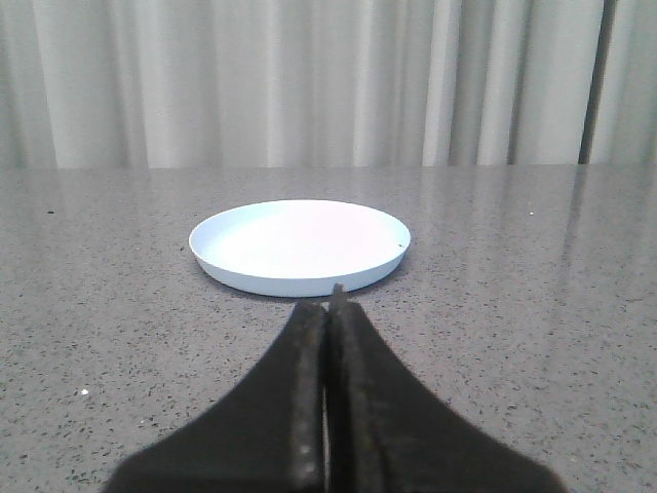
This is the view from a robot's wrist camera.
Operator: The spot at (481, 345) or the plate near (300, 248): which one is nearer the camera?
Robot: the spot at (481, 345)
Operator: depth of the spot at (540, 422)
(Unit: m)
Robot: 0.241 m
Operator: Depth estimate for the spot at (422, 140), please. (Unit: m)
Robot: 0.764 m
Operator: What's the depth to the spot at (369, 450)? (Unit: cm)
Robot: 6.8 cm
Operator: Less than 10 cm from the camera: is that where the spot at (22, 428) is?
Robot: no
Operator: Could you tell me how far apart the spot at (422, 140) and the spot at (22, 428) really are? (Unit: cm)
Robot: 64.1 cm
